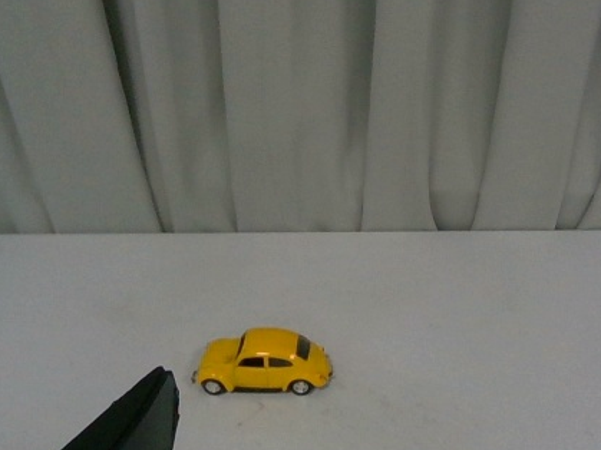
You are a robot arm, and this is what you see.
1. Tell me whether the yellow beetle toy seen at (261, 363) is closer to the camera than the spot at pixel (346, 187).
Yep
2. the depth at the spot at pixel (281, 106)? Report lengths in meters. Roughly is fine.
0.57
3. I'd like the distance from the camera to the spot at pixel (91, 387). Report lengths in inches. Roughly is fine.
18
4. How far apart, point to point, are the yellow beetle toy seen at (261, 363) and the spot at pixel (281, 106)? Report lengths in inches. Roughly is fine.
11
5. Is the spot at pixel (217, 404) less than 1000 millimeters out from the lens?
Yep
